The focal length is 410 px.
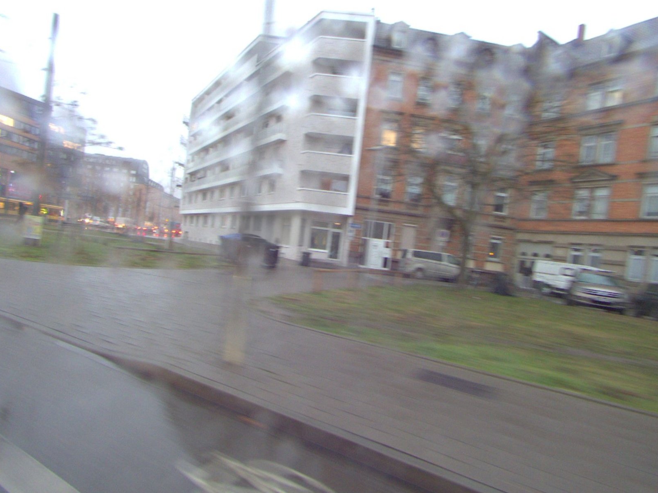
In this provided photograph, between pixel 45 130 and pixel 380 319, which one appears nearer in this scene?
pixel 380 319

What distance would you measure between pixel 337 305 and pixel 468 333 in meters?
3.13

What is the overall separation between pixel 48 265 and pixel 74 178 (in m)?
4.05

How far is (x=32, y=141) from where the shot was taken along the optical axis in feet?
44.1

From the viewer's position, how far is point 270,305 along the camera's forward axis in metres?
8.79

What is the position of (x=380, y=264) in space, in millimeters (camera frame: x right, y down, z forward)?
(3996, 1352, 31614)

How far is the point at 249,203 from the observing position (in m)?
39.9

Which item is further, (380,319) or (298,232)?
(298,232)

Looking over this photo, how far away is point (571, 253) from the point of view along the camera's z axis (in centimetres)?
2941

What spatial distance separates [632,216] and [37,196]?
32.7 m

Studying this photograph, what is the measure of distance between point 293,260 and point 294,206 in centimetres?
417

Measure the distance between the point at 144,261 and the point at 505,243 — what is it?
27.2 meters

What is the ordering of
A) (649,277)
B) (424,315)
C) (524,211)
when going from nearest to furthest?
(424,315), (649,277), (524,211)

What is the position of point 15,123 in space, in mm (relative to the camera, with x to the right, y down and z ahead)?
(-11294, -4258, 14370)

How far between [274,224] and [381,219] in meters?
10.2

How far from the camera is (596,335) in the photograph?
9941 millimetres

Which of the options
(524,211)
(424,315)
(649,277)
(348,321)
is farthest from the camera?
(524,211)

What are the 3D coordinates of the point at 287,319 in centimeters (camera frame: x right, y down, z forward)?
(-78, 133, 758)

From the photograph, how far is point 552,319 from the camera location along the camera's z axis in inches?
479

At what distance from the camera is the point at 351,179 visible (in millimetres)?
30743

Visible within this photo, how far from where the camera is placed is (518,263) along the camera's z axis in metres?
32.6

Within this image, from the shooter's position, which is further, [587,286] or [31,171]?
[587,286]

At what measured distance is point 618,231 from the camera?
88.6 feet
